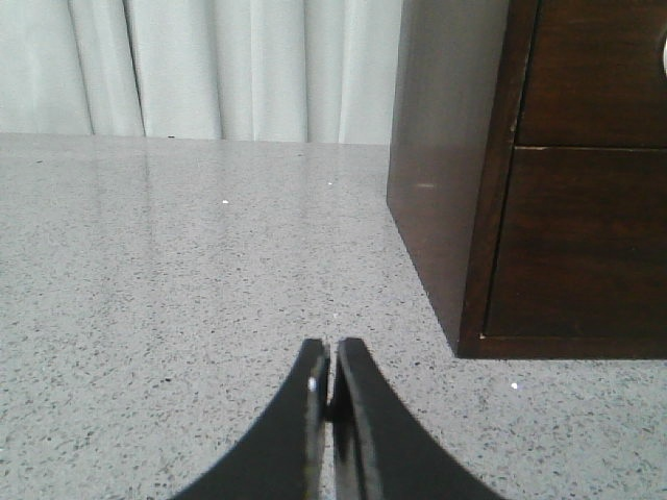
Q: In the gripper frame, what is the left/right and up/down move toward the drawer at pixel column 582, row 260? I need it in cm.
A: 12.5 centimeters to the right, 3.3 centimeters down
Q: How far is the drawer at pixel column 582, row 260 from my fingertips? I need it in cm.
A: 18.8 centimeters
